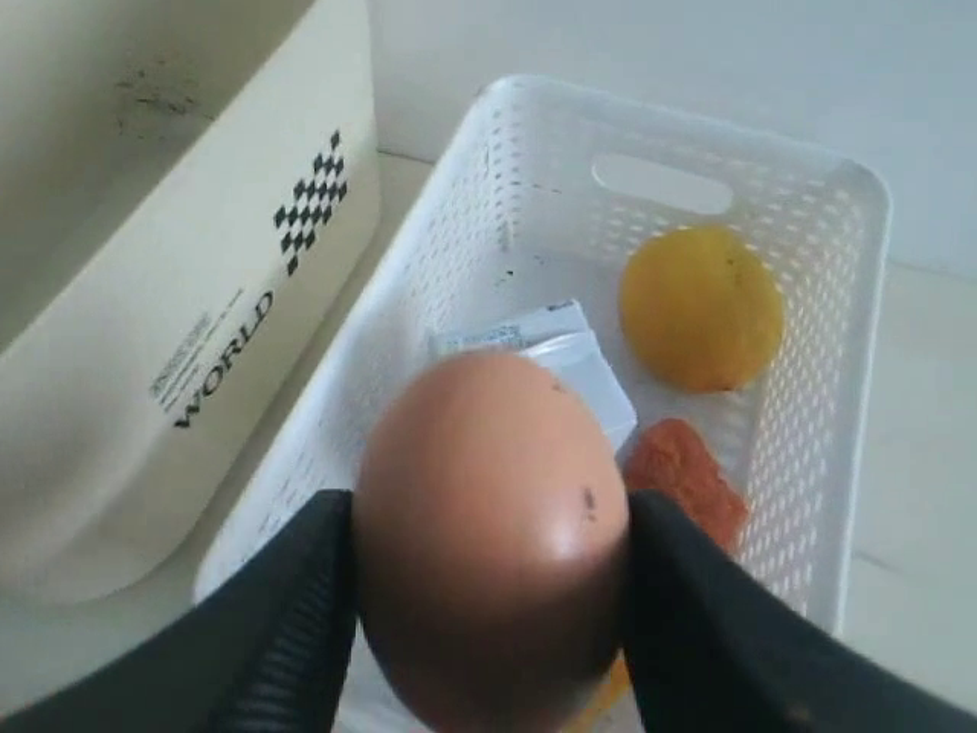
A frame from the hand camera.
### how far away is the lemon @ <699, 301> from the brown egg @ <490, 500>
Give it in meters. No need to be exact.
Roughly 0.19 meters.

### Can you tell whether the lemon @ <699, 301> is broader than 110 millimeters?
No.

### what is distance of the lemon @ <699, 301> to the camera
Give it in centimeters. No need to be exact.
Roughly 27 centimeters.

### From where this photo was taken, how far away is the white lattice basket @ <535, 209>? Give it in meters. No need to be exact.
Roughly 0.33 meters.

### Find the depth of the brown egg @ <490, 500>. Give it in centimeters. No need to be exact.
Roughly 9 centimeters.

